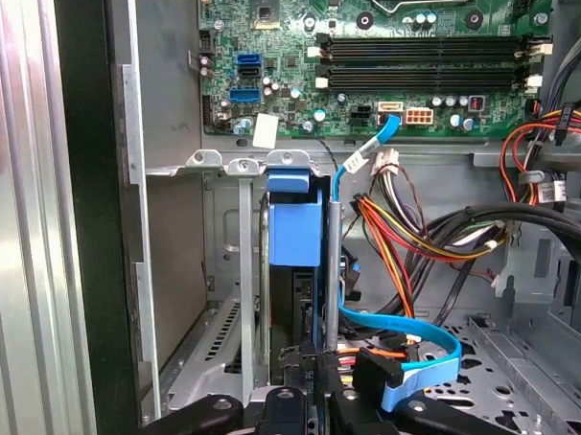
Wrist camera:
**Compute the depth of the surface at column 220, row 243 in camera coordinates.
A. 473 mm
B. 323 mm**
B.

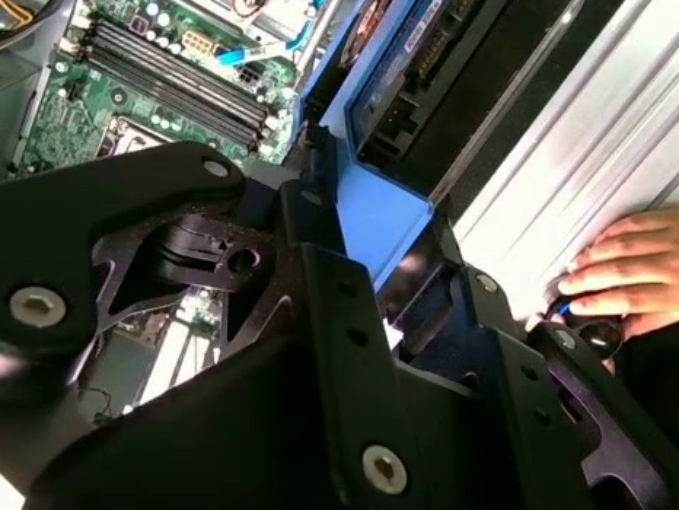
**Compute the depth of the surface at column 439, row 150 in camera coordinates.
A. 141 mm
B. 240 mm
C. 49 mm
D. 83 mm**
A.

